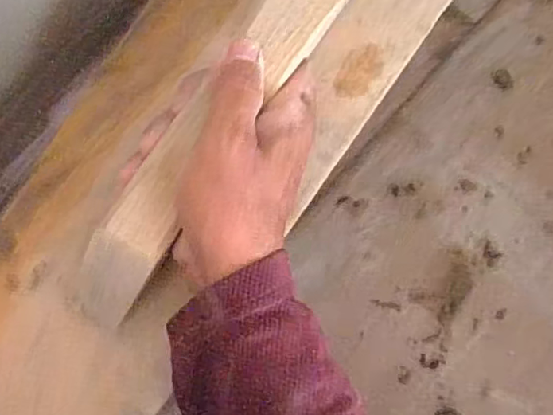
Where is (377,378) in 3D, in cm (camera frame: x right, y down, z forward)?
(6.8, 12.1, 43.5)

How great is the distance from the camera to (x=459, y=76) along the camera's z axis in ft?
1.481

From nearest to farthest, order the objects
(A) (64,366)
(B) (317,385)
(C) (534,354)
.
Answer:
(B) (317,385) → (A) (64,366) → (C) (534,354)

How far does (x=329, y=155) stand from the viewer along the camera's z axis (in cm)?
34.2

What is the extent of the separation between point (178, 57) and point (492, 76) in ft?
0.774

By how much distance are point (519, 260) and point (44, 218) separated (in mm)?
330

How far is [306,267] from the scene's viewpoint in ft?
1.447

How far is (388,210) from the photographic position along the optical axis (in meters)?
0.445

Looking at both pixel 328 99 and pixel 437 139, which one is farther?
pixel 437 139

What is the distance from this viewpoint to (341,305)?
0.439 meters

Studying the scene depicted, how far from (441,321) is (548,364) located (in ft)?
0.246

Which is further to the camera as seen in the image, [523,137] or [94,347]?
[523,137]

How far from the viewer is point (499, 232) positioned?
0.449 metres

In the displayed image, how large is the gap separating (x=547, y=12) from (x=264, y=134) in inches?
11.45

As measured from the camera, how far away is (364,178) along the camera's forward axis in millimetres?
445

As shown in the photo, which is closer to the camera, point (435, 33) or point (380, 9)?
point (380, 9)

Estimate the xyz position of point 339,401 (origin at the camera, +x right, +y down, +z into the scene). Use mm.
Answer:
(26, 88, 275)

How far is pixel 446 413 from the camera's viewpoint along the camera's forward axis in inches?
17.23

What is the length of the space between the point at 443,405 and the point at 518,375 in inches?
2.16

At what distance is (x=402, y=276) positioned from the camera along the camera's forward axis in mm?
441

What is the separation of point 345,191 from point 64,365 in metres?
0.236

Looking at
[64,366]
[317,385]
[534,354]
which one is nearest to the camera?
[317,385]

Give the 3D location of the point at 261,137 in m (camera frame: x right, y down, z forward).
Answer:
(-0.008, -0.033, 0.271)
